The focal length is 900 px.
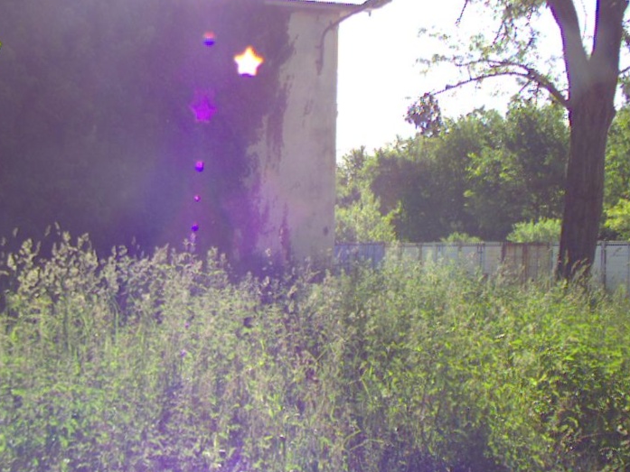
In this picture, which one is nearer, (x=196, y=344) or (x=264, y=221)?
(x=196, y=344)

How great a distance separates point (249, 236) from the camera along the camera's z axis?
14.6 m

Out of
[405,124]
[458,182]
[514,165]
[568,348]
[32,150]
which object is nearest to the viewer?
[568,348]

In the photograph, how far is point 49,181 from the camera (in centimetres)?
1206

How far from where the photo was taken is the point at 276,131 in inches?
590

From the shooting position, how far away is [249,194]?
14.5 metres

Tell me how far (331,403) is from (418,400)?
0.58 metres

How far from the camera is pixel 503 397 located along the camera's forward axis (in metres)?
5.63

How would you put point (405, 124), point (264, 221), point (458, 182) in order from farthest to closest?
point (458, 182) > point (264, 221) > point (405, 124)

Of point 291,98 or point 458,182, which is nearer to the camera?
point 291,98

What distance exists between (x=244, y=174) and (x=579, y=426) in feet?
28.9

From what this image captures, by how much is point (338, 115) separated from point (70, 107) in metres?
5.25

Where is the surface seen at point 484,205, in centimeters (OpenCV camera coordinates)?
(1144, -198, 6512)

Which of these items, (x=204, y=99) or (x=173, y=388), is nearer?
(x=173, y=388)

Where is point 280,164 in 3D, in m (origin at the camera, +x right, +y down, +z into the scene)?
(-0.62, -1.14, 15.09)

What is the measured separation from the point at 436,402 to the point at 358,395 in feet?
1.36

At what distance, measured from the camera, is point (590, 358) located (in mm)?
6851

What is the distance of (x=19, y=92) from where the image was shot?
11.6m

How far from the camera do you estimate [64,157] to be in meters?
12.2

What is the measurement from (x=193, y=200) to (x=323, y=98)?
10.9 ft

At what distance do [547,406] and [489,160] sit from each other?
2373 inches

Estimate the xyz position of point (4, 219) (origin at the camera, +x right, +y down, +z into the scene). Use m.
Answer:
(-4.20, -0.23, 11.74)

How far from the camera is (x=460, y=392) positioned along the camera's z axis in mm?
5963
